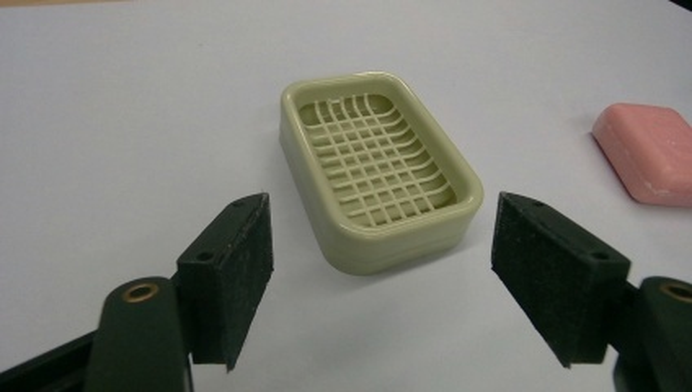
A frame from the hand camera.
Could you estimate how far the pale green soap dish at (377, 177) is from the camera? Answer in millimetres. Answer: 201
What depth would a depth sensor at the camera report for the spot at (278, 165)? Answer in millimetres. Answer: 222
The spot at (337, 138) — depth? Answer in millimetres. Answer: 220
